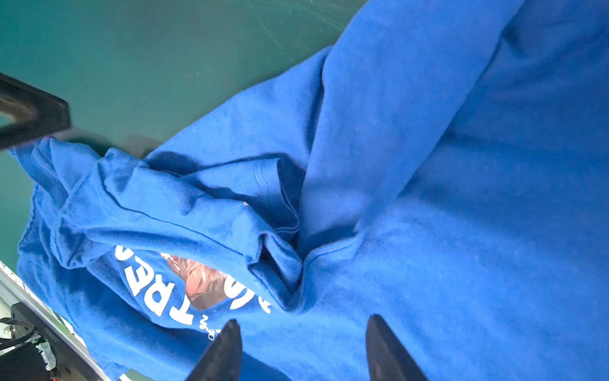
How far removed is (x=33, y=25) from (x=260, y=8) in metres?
0.305

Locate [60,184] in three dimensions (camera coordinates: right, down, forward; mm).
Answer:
(-262, -6, 262)

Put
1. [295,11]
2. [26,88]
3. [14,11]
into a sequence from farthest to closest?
[14,11] → [295,11] → [26,88]

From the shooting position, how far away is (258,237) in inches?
5.85

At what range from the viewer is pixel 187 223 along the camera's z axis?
0.181m

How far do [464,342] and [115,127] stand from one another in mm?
329

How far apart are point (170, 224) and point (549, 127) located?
0.235 meters

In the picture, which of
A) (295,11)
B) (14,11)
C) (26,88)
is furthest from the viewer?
(14,11)

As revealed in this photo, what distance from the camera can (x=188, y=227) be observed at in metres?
0.182

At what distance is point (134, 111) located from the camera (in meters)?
0.234

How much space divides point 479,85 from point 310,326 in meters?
0.176

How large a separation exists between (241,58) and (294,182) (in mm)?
96

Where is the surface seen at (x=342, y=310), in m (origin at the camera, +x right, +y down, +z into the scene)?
(0.026, 0.077, 0.174)

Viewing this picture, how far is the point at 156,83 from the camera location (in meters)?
0.221

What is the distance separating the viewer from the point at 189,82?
0.208 meters

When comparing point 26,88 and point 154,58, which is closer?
point 26,88

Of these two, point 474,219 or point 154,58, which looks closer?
point 474,219

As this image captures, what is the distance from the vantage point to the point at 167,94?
0.714ft

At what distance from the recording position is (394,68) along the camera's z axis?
0.468 feet

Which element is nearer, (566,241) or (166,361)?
(566,241)

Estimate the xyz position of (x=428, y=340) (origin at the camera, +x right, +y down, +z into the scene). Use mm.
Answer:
(75, 86, 155)

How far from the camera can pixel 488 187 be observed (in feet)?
0.453

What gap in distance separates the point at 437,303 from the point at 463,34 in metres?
0.138
